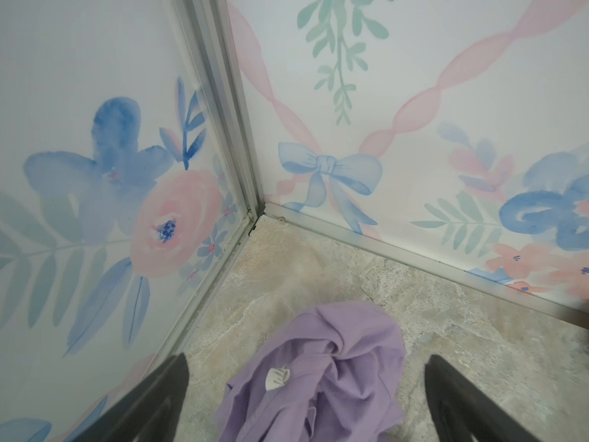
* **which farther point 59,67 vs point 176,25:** point 176,25
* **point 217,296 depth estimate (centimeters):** 33.5
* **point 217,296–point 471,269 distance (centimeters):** 36.4
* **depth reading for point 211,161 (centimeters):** 33.3
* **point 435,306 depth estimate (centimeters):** 31.4
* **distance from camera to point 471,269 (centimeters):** 35.0
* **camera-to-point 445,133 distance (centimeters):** 23.6
